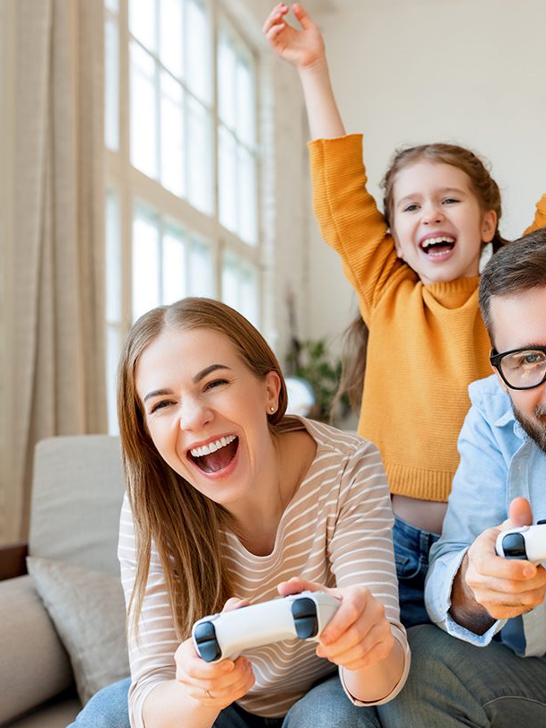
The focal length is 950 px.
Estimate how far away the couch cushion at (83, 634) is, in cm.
189.6
